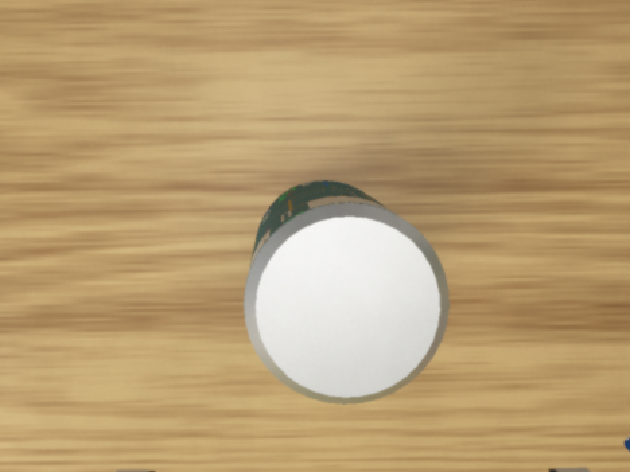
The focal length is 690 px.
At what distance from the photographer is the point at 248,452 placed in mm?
353

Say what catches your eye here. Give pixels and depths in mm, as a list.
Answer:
- can [343,295]: 218 mm

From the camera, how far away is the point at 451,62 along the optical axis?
12.97 inches

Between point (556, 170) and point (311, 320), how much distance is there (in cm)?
18.0

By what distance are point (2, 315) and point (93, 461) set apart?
0.087 metres

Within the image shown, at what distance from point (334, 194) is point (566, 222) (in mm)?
150

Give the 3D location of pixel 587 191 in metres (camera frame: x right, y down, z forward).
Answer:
(0.133, -0.022, 0.342)

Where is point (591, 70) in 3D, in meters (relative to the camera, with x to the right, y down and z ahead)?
(0.133, -0.080, 0.334)

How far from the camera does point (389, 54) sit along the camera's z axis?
1.074 feet

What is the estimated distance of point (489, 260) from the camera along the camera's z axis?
34.5 centimetres

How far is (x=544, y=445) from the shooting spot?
0.360 meters

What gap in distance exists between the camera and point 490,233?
0.343 m

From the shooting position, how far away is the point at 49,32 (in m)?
0.317

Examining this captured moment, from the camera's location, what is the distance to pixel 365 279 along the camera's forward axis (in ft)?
0.714
